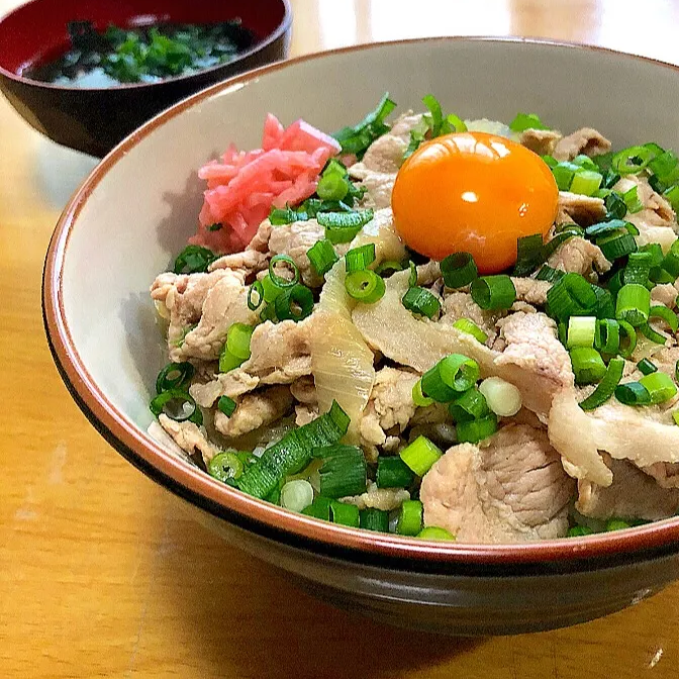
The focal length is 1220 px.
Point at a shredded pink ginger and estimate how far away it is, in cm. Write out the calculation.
Position in the image: (260, 182)
Opposite edges: (190, 241), (319, 130)
Span in the image = √((319 - 190)² + (241 - 130)²) = 170 px
Real span ≈ 4.5 cm
Depth = focal length · real span / span in the image = 1220 · 4.5 / 170 = 32.3 cm
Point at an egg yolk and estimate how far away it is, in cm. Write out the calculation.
Position in the image: (473, 197)
Opposite edges: (392, 199), (556, 197)
Span in the image = √((556 - 392)² + (199 - 197)²) = 164 px
Real span ≈ 3.8 cm
Depth = focal length · real span / span in the image = 1220 · 3.8 / 164 = 28.3 cm
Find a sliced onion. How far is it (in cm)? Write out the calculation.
Position in the image: (341, 352)
Opposite edges: (330, 269), (353, 441)
Span in the image = √((353 - 330)² + (441 - 269)²) = 174 px
Real span ≈ 3.8 cm
Depth = focal length · real span / span in the image = 1220 · 3.8 / 174 = 26.6 cm
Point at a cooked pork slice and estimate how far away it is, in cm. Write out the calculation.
Position in the image: (499, 488)
Opposite edges: (420, 496), (570, 482)
Span in the image = √((570 - 420)² + (496 - 482)²) = 151 px
Real span ≈ 3.2 cm
Depth = focal length · real span / span in the image = 1220 · 3.2 / 151 = 25.9 cm
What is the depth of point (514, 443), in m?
0.26
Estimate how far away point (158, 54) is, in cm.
43.2
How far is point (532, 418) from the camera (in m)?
0.26
